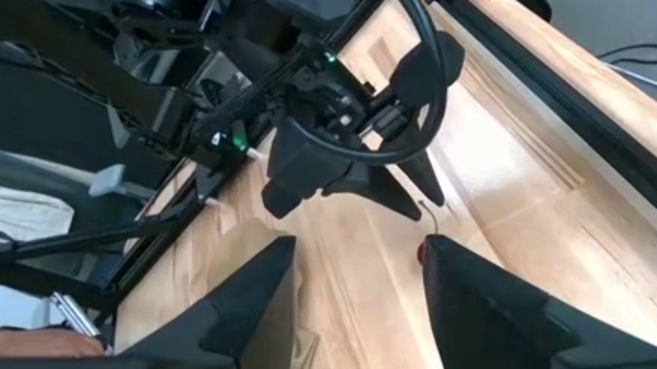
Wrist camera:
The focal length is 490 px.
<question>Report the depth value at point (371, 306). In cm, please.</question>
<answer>About 42.3 cm.</answer>
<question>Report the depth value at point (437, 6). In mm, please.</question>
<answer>About 523 mm.</answer>
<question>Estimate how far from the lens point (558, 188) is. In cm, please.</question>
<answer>About 33.7 cm.</answer>
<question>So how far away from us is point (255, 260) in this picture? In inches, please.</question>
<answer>About 3.6 in.</answer>
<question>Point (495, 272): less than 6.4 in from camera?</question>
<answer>Yep.</answer>
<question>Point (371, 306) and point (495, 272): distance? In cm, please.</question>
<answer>About 34.9 cm.</answer>
